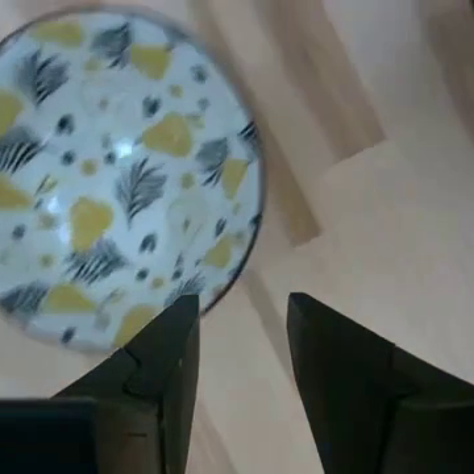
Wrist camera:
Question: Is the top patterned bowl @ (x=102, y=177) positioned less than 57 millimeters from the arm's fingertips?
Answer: nope

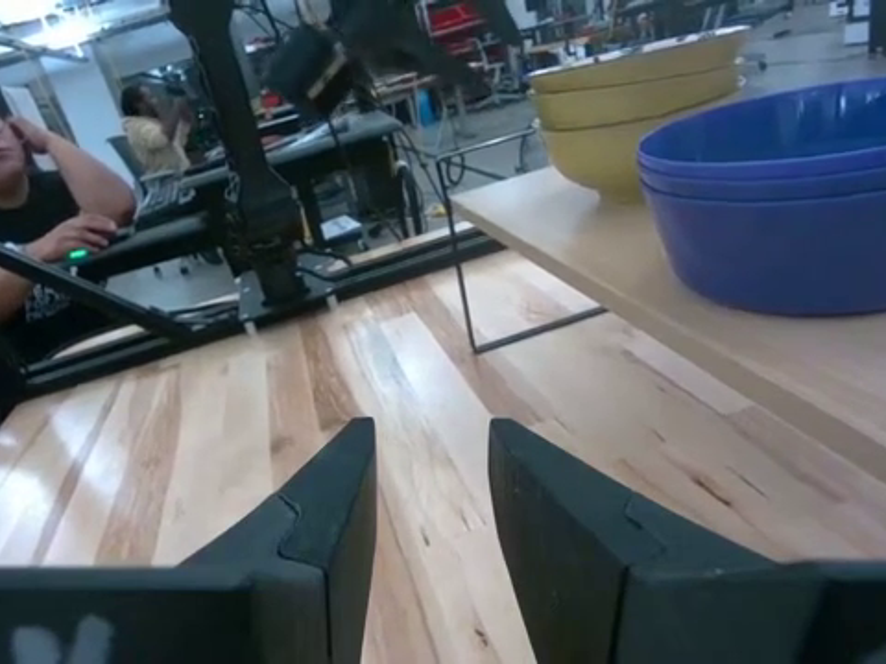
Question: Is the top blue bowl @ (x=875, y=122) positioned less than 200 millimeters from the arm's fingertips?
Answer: nope

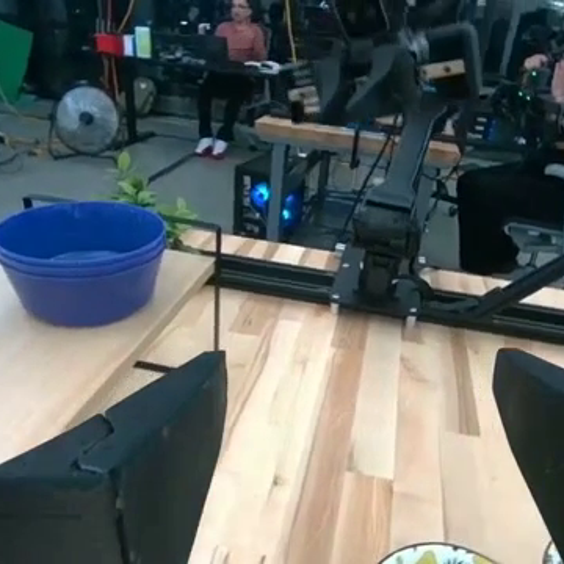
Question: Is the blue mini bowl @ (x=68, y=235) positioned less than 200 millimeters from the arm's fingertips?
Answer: nope

